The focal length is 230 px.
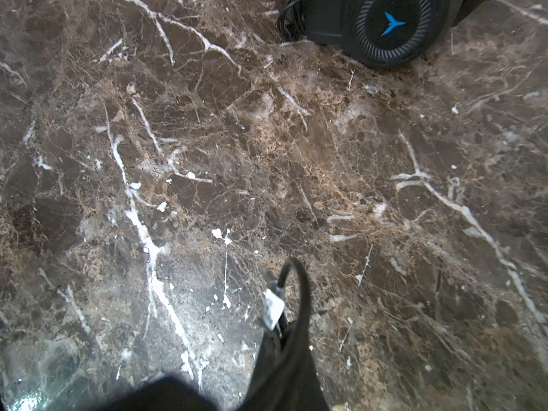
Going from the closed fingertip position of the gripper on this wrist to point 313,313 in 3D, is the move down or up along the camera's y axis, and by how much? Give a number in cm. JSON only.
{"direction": "down", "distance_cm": 3.2}

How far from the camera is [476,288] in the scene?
17.2 centimetres

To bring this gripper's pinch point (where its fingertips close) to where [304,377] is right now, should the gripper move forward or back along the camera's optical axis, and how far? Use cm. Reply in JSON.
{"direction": "back", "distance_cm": 3.0}

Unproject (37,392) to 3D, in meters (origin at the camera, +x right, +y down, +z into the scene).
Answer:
(-0.196, 0.145, 0.203)

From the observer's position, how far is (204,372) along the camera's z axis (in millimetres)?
186

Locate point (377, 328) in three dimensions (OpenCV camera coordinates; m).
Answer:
(0.080, 0.089, 0.176)

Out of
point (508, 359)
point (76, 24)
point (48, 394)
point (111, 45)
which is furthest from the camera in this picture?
point (76, 24)

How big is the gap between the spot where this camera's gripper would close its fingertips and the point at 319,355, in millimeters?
106

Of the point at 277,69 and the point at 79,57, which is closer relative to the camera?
the point at 277,69

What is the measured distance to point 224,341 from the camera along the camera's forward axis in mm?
190

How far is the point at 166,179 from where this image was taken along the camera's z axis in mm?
238

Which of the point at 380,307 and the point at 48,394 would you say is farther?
the point at 48,394

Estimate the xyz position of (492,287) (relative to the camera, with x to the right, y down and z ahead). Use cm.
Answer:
(16.9, 5.9, 17.1)

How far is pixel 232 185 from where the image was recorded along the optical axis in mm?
226

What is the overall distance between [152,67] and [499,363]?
42.1cm

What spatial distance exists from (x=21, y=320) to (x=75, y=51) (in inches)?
11.81

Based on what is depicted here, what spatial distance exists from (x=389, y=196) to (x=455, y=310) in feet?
0.313

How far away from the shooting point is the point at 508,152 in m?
0.195

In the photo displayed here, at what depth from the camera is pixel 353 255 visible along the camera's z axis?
19.2 cm

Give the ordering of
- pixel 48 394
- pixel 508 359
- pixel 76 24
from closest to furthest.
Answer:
pixel 508 359
pixel 48 394
pixel 76 24

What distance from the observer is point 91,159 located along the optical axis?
0.849 ft

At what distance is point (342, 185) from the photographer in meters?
0.209

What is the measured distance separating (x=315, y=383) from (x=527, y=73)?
326 mm

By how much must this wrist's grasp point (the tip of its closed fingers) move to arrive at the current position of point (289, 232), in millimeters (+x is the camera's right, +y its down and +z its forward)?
(11, -27, 111)

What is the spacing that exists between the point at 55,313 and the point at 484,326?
35.7 cm

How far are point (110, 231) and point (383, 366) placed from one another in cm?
26.4

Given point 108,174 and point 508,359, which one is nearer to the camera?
point 508,359
